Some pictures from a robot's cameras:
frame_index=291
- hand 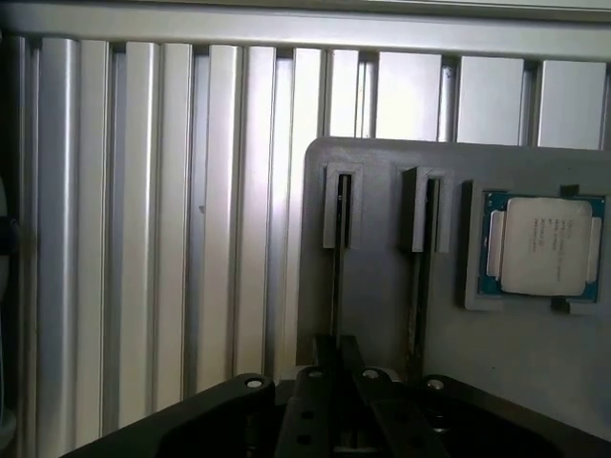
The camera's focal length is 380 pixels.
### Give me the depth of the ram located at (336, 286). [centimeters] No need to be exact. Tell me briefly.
Close to 17 cm.

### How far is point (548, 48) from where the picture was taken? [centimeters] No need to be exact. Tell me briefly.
I'd say 18 cm.

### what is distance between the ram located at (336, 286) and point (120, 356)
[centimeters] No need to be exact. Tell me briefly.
About 11 cm apart.

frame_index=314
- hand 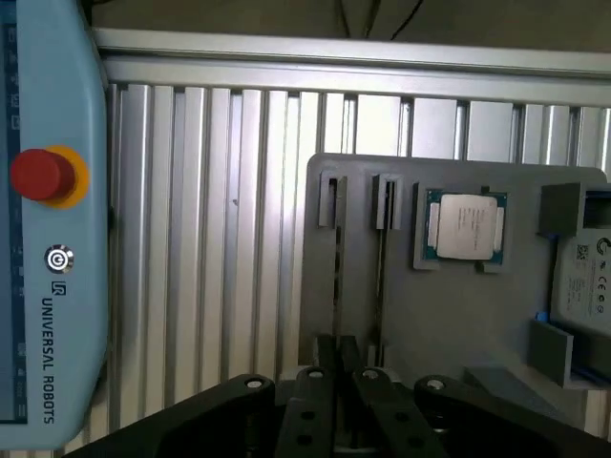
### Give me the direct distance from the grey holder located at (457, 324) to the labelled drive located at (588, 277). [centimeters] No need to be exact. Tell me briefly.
Close to 8 cm.

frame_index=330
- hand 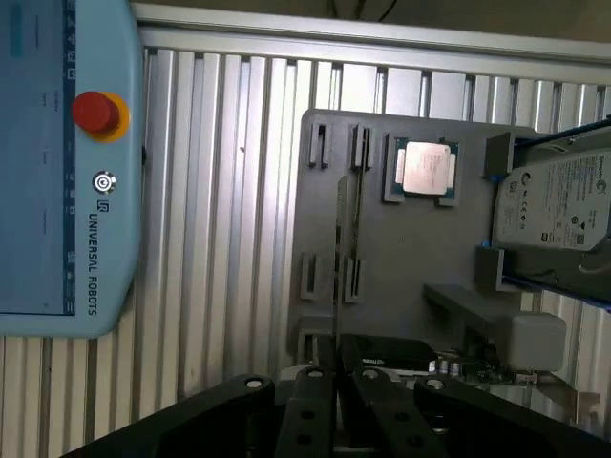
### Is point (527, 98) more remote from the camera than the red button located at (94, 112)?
yes

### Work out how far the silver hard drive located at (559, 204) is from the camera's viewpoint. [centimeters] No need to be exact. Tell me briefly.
Looks like 24 cm.

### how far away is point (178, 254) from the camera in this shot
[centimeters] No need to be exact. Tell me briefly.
Depth: 33 cm.

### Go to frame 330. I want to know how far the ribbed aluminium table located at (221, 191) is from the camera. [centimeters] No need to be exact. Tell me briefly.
The depth is 33 cm.

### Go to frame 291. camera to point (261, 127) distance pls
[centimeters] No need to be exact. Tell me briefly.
Roughly 18 cm.

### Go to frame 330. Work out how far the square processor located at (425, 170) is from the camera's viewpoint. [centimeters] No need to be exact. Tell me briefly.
Around 31 cm.

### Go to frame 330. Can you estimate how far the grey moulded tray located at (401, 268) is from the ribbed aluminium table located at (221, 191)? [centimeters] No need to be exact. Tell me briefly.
Just about 17 cm.

